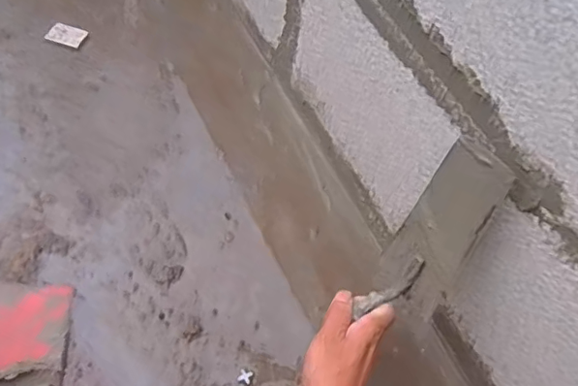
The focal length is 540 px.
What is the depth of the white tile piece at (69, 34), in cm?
92.6
